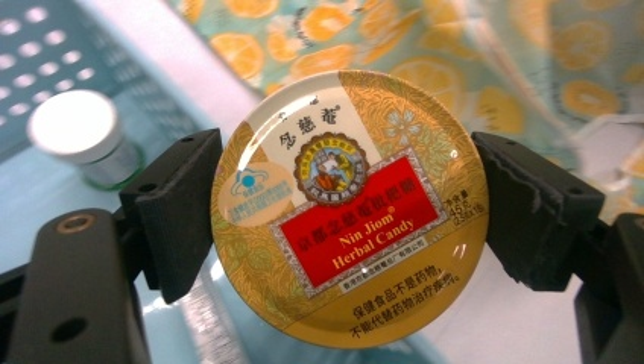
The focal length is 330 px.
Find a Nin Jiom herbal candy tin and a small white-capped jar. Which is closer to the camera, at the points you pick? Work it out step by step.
Nin Jiom herbal candy tin: pixel (350, 208), depth ≈ 7.5 cm
Small white-capped jar: pixel (75, 131), depth ≈ 17.2 cm
Comparison: 7.5 < 17.2
Closer: Nin Jiom herbal candy tin
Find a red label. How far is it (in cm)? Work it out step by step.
Location: (336, 235)
Edges: (298, 258), (423, 188)
Size in pixels = √((423 − 298)² + (258 − 188)²) = 143 px
Physical size ≈ 3.2 cm
Distance from the camera = focal length × physical size ÷ size in pixels = 330 × 3.2 ÷ 143 = 7.4 cm
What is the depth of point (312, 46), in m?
0.282
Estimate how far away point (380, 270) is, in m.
0.075
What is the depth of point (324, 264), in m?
0.074
